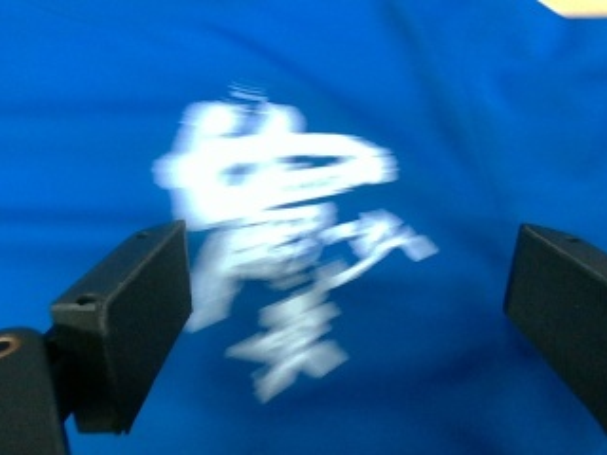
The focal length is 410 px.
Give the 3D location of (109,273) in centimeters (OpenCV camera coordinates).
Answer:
(-3.5, 0.8, 7.4)

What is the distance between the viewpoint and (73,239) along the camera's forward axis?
13.4 centimetres

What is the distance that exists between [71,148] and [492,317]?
146 millimetres

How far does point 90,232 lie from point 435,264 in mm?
111

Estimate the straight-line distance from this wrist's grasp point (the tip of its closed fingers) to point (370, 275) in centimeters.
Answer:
2.3

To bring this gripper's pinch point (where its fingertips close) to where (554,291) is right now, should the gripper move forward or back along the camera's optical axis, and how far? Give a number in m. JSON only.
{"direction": "back", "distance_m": 0.030}

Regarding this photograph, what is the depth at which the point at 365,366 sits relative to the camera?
0.401 feet

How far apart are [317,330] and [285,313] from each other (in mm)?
11

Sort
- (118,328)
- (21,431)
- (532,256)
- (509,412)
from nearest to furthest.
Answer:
(21,431) → (118,328) → (532,256) → (509,412)

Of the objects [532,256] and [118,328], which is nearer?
[118,328]

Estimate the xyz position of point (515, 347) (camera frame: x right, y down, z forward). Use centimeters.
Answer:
(5.4, 3.1, 10.5)

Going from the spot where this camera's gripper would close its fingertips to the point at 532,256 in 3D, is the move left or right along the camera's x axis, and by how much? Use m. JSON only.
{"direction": "right", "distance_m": 0.040}

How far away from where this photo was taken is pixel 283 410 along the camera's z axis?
0.399 feet

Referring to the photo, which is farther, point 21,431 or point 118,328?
point 118,328

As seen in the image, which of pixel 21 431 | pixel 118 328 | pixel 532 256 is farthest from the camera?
pixel 532 256

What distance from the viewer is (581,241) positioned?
0.084 metres

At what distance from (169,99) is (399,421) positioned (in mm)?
131

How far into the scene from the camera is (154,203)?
0.418 ft

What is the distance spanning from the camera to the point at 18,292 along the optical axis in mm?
132

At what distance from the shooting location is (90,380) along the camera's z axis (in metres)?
0.066

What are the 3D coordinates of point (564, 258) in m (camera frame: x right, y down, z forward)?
(0.051, 0.006, 0.079)

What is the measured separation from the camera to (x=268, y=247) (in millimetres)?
127

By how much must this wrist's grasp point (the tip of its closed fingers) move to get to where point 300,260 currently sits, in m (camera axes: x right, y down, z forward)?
(-0.011, 0.004, 0.019)

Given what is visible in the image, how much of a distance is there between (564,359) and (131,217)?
0.118 m

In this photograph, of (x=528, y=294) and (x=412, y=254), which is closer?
(x=528, y=294)

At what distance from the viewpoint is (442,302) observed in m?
0.127
